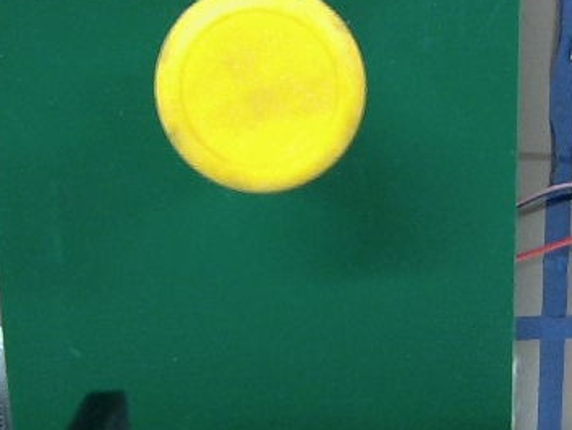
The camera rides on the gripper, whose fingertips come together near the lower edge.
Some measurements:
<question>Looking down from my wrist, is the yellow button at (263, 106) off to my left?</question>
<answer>Yes</answer>
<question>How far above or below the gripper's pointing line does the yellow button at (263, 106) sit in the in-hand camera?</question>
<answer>Up by 65 millimeters</answer>
